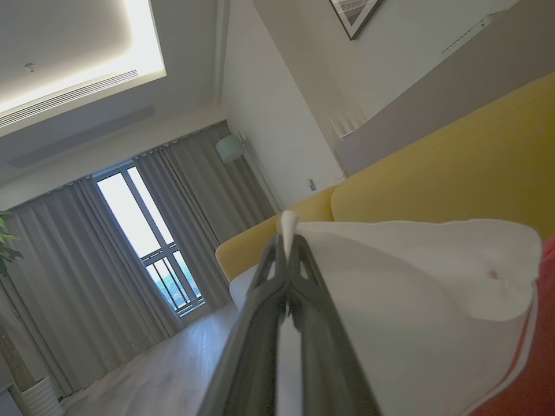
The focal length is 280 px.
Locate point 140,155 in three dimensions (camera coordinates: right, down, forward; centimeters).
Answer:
(-162.4, -61.9, 339.3)

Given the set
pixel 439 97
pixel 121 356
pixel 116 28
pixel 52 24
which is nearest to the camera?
pixel 439 97

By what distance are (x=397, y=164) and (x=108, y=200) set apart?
340.9 centimetres

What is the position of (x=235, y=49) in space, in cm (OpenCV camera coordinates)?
(-35.8, -134.4, 243.3)

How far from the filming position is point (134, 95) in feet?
9.31

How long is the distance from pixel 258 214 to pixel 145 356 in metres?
2.00

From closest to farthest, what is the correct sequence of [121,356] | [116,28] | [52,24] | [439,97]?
[439,97] → [52,24] → [116,28] → [121,356]

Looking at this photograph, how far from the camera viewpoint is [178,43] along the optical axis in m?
2.52

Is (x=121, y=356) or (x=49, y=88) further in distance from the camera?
(x=121, y=356)

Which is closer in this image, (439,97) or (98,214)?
(439,97)

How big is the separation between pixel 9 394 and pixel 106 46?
272.2 centimetres

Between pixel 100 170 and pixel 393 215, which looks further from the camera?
pixel 100 170

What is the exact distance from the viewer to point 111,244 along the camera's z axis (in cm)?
320.4

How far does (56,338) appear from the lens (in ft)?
9.51

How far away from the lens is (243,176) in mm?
3661

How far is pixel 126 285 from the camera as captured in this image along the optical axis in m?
3.17

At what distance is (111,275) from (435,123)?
3.40 m

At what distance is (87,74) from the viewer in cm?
247.9

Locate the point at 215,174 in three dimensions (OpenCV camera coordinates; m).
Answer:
(-0.769, -0.423, 3.583)

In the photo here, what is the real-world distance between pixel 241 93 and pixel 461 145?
2432mm

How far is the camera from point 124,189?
11.320ft

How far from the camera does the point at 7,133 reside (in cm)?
237.1

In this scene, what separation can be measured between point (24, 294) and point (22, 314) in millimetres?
197
